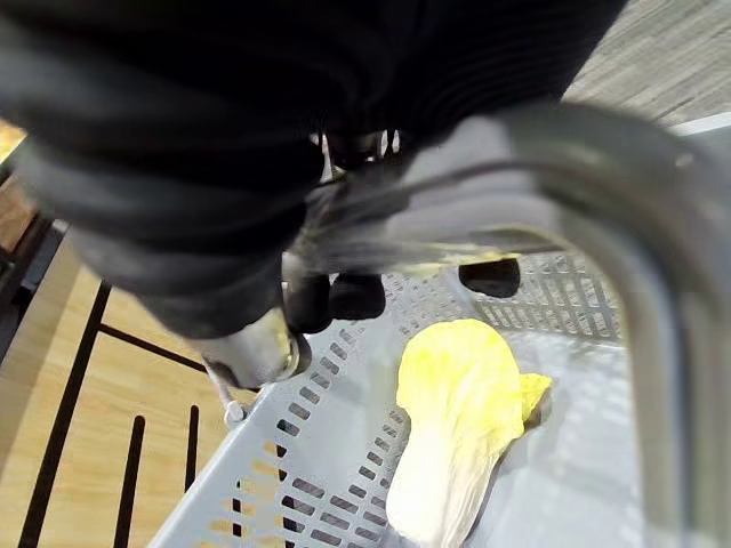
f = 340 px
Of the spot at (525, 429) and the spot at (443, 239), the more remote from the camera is the spot at (525, 429).
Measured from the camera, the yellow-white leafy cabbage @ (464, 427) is 10.2 in away.
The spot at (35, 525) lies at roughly 13.3 in from the camera.
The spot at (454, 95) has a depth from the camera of 2.5 in.
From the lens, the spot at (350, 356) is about 10.7 in away.
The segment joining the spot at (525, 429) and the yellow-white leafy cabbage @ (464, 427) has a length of 2.7 in.
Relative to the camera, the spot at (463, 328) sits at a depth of 11.0 in.
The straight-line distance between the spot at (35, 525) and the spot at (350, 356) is 14.6 in.
